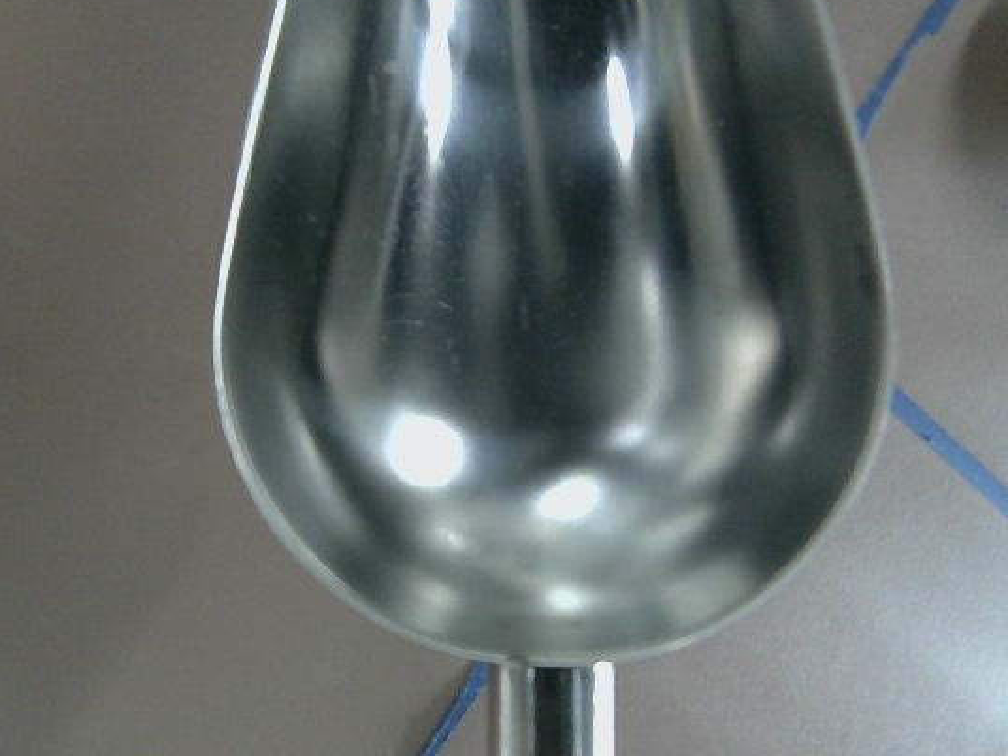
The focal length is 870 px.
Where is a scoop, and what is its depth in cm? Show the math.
Pixel: (551, 315)
Opposite edges: (221, 409), (880, 409)
Size in the image = 880 - 221 = 659 px
Actual size ≈ 9.7 cm
Distance = focal length × actual size / size in the image = 870 × 9.7 / 659 = 12.8 cm
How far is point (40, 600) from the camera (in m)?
0.294
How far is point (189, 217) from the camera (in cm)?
29.8
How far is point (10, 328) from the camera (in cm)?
28.5
